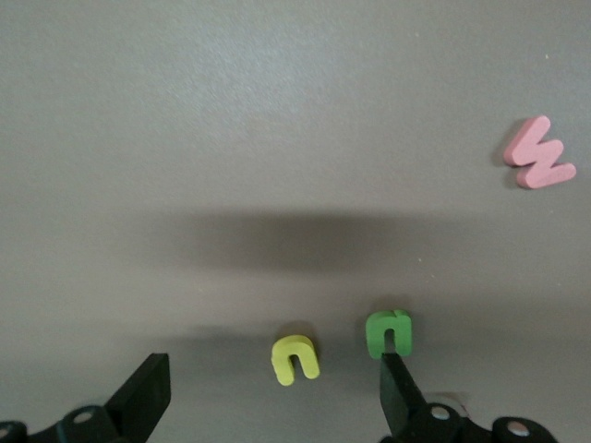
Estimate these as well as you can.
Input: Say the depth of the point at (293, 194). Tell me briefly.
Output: The depth is 18.2 cm.
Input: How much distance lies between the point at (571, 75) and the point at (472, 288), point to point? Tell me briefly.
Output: ~11.7 cm
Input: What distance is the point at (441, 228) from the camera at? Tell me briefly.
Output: 18.9 cm.
